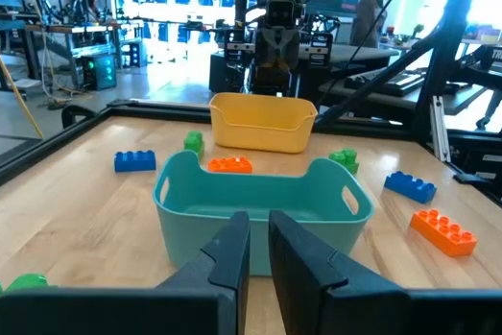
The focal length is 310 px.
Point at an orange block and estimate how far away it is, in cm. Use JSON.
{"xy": [455, 241], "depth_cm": 34.4}
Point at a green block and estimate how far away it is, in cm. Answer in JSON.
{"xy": [193, 142], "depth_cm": 54.7}
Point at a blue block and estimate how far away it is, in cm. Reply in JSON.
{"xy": [409, 186], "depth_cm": 46.4}
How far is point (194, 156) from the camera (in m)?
0.38
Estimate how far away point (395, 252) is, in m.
0.35
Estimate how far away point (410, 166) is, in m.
0.58
